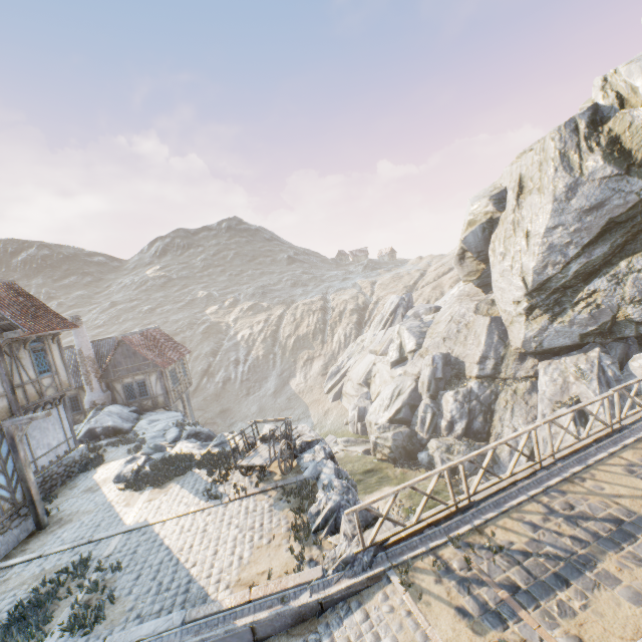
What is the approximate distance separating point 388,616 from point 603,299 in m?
20.5

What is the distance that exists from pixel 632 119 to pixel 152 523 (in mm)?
28517

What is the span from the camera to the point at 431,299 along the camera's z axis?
50.0 metres

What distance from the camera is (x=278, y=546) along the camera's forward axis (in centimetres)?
836

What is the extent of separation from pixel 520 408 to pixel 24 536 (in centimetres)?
2671

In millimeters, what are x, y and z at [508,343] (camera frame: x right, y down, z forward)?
(14570, 1758, 25000)

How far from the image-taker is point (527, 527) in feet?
23.7

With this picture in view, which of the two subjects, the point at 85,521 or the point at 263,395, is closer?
the point at 85,521

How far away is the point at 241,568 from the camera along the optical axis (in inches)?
311

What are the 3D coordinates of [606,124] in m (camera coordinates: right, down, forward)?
(16.31, -11.21, 18.34)

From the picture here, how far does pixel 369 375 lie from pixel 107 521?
1180 inches

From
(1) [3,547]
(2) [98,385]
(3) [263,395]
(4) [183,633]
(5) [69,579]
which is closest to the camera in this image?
(4) [183,633]

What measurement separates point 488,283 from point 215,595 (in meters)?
30.1

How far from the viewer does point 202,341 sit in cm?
6150

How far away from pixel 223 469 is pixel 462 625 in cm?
979

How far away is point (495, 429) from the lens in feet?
75.8

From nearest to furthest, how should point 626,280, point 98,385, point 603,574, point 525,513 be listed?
point 603,574 < point 525,513 < point 626,280 < point 98,385

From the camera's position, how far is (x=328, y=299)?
233 feet

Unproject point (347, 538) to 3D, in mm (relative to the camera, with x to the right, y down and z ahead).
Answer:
(643, 5257, 7770)

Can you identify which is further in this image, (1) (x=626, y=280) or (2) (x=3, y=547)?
(1) (x=626, y=280)

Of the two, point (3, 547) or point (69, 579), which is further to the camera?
point (3, 547)

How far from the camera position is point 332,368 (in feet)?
154

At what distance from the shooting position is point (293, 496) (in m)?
10.1
